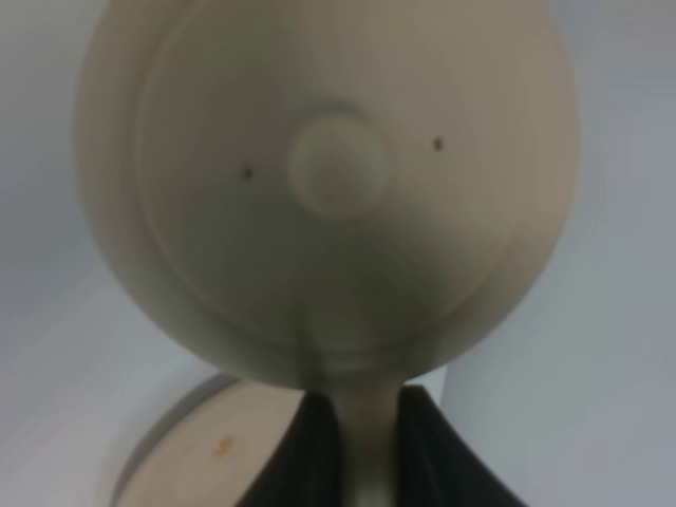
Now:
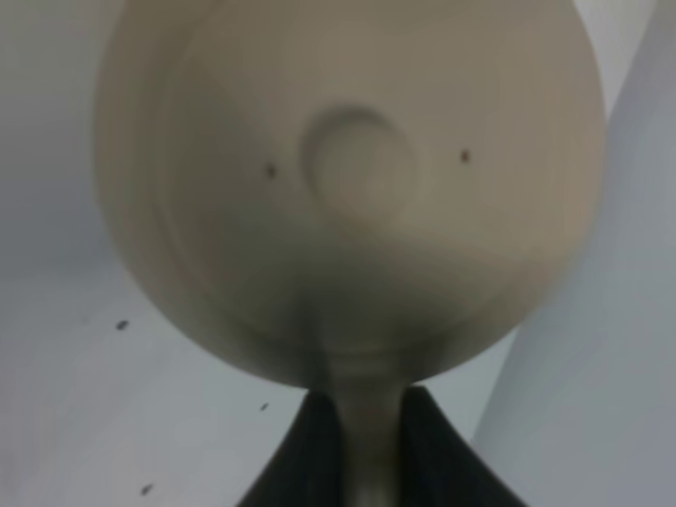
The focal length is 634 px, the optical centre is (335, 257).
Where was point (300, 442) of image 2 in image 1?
on the gripper
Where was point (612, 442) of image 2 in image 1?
[625, 320]
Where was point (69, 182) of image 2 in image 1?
out of view
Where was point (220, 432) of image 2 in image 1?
out of view
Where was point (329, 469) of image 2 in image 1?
on the gripper
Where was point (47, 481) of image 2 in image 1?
out of view
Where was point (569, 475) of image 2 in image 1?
[571, 371]
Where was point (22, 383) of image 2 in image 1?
out of view
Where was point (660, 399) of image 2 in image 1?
out of view
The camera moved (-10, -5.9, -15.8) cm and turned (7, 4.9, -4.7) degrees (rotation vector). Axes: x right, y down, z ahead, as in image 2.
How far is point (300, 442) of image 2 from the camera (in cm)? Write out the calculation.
In image 1: it moves with the camera, so can't triangulate
Depth ≈ 9.5 cm
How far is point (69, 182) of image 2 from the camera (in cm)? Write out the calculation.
In image 1: out of view, so can't triangulate
Depth ≈ 17.6 cm
